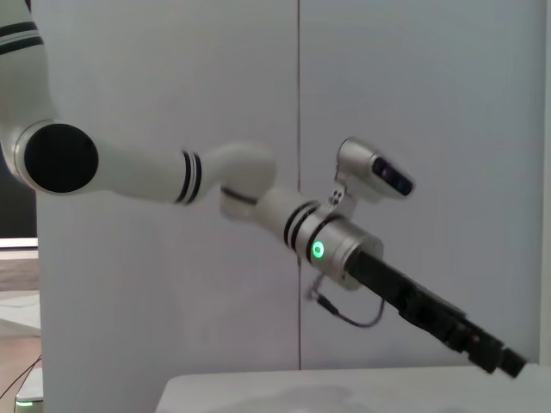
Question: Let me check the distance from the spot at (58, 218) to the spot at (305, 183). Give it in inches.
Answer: 14.1 inches

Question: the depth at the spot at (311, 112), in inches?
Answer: 30.5 inches

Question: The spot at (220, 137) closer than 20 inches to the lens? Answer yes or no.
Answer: no

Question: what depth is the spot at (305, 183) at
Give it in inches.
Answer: 30.7 inches

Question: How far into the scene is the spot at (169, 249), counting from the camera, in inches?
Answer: 30.0 inches

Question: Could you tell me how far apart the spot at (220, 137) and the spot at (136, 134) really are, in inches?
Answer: 4.7 inches

